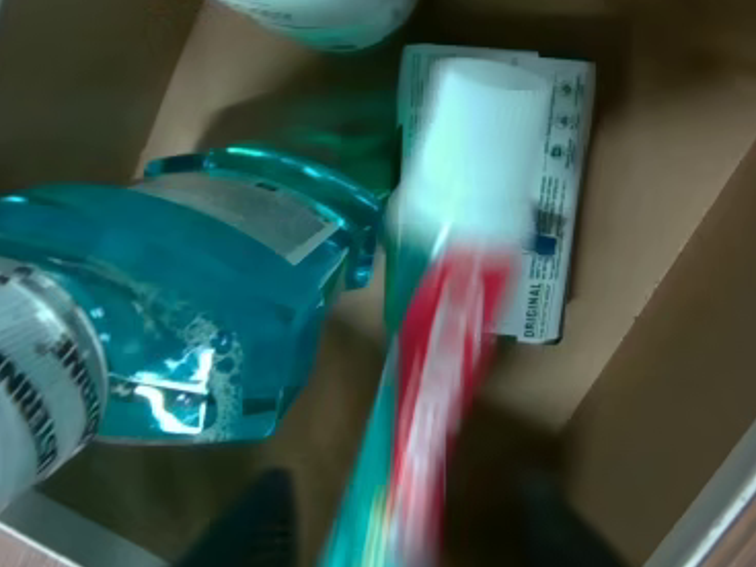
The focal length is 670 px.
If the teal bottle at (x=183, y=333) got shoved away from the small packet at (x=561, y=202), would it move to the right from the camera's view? No
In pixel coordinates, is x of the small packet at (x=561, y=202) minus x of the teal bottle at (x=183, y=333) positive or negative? Positive
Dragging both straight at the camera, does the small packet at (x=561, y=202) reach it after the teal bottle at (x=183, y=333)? Yes
